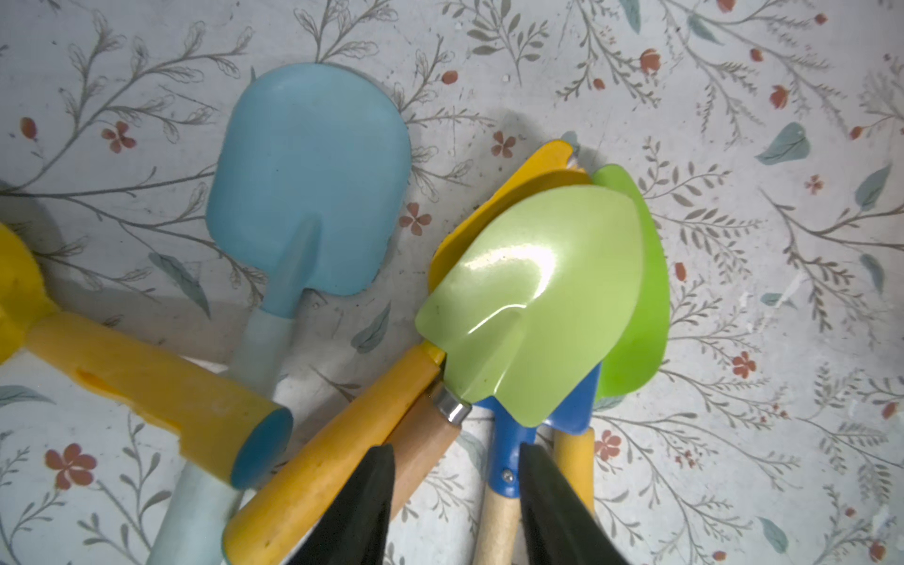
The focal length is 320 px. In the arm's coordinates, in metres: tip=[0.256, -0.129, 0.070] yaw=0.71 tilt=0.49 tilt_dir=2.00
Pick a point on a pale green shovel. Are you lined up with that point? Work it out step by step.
Pale green shovel: at (533, 302)
Spot straight below the gripper: (437, 413)
Gap right in the image ≈ 0.039 m
Gap up in the image ≈ 0.042 m
Image right, in the arm's axes = (cos(yaw), sin(yaw)) = (cos(0.71), sin(0.71)) = (0.758, 0.652)
Image up, in the arm's axes = (-sin(yaw), cos(yaw)) = (-0.652, 0.758)
Move = gap right · image right + gap up · image up = 0.039 · (0.758, 0.652) + 0.042 · (-0.652, 0.758) = (0.002, 0.057) m
New position = tip + move = (0.256, -0.129) + (0.002, 0.057) = (0.258, -0.072) m
Distance to move = √(0.002² + 0.057²) = 0.057 m
Lined up (within 0.02 m)? 0.057 ≥ 0.02, so no
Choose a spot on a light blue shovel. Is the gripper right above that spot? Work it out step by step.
Light blue shovel: at (313, 180)
Spot straight below the gripper: (437, 413)
Gap right in the image ≈ -0.051 m
Gap up in the image ≈ 0.090 m
Image right, in the arm's axes = (cos(yaw), sin(yaw)) = (cos(0.71), sin(0.71)) = (0.758, 0.652)
Image up, in the arm's axes = (-sin(yaw), cos(yaw)) = (-0.652, 0.758)
Move = gap right · image right + gap up · image up = -0.051 · (0.758, 0.652) + 0.090 · (-0.652, 0.758) = (-0.097, 0.035) m
New position = tip + move = (0.256, -0.129) + (-0.097, 0.035) = (0.159, -0.094) m
Distance to move = √((-0.097)² + 0.035²) = 0.103 m
Lined up (within 0.02 m)? 0.103 ≥ 0.02, so no
